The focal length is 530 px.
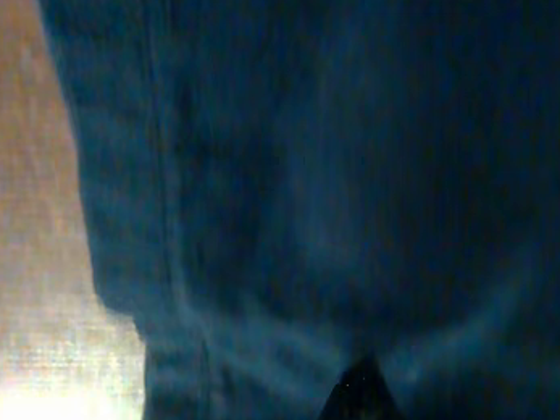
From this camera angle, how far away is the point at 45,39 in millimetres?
98

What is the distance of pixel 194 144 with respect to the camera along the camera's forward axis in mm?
99

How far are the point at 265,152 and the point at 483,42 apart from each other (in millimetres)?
43

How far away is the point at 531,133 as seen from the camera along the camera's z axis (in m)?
0.089

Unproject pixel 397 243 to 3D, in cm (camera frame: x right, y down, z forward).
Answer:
(2.2, 0.6, 9.6)

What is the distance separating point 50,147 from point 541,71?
0.288 ft

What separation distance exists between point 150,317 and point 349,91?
0.056m

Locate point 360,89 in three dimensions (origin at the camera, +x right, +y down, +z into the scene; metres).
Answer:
(0.015, -0.021, 0.093)

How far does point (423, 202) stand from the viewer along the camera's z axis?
9.4 cm

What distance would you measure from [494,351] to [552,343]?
1.1 cm

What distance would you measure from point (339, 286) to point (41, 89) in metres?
0.063

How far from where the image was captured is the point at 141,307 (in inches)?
4.07

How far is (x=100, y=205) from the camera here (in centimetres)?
10.1

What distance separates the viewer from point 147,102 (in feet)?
0.322

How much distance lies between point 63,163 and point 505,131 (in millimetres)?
79

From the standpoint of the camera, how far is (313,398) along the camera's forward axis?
103mm

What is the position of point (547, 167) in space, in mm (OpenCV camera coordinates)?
(49, -8, 89)

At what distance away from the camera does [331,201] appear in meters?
0.097
